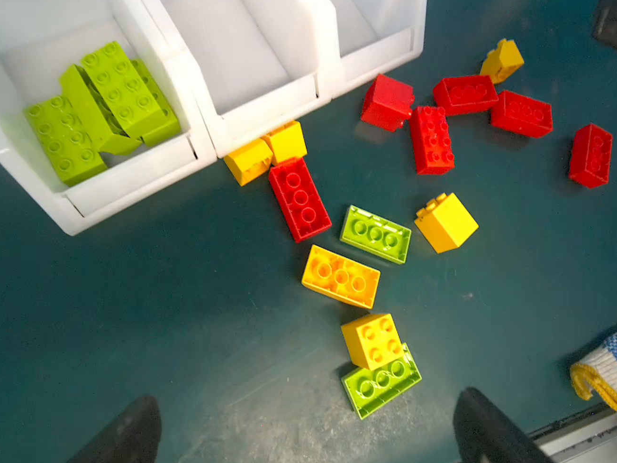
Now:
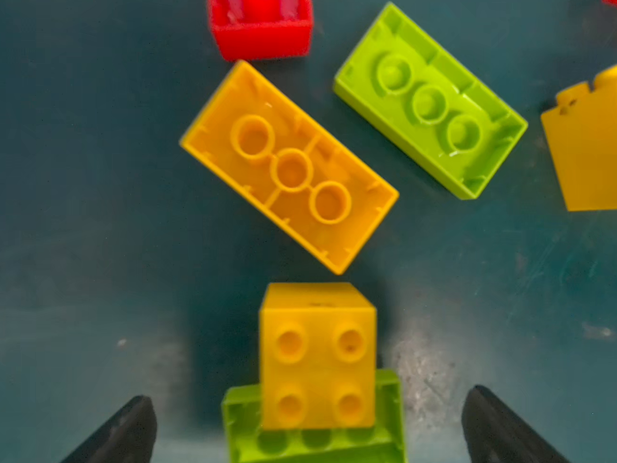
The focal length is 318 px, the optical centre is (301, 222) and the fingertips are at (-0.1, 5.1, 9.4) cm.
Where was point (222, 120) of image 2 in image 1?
[312, 268]
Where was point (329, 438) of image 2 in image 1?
[387, 378]
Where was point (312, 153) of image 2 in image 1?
[345, 268]
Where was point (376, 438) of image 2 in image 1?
[405, 372]
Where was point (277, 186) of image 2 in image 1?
[338, 284]
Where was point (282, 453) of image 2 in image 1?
[372, 395]
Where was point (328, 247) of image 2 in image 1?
[363, 300]
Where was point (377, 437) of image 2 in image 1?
[405, 368]
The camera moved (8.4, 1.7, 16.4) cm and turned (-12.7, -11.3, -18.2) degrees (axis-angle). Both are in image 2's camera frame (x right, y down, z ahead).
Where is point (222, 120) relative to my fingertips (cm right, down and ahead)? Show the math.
Same point in image 1: (312, 268)
Lens distortion: small
Without the rotation = (312, 268) rotated by (12.7, 11.3, 18.2) degrees = (371, 210)
Shift in x = 371 - 222 = 149 px
Pixels from centre = 371 - 301 = 70 px
Depth = (focal length × move right - pixels from centre × move ahead) / shift = (318 × 8.4 - 70 × 16.4) / 149 = (2671.2 - 1148) / 149 = 1523.2 / 149 = 10.2 cm
Right of the camera ≈ -2.5 cm
Down from the camera ≈ -3.1 cm
Offset = (right, down, depth) - fingertips = (-2.5, -3.1, 10.2) - (-0.1, 5.1, 9.4) = (-2.4, -8.2, 0.8) cm
If I closed now, would that point be between the fingertips? no
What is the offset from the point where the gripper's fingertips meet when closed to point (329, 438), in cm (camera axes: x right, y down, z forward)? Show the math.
Same point in image 1: (387, 378)
Lens distortion: small
Without the rotation = (387, 378) rotated by (12.7, 11.3, 18.2) degrees = (405, 332)
Shift in y = 332 - 438 = -106 px
Pixels from centre = 332 - 222 = 110 px
Depth = (focal length × move down - pixels from centre × move ahead) / shift = (318 × 1.7 - 110 × 16.4) / (-106) = (540.6 - 1804) / (-106) = -1263.4 / (-106) = 11.9 cm
Right of the camera ≈ 1.0 cm
Down from the camera ≈ 7.4 cm
Offset = (right, down, depth) - fingertips = (1.0, 7.4, 11.9) - (-0.1, 5.1, 9.4) = (1.1, 2.3, 2.5) cm
If I closed now, would that point be between the fingertips? no
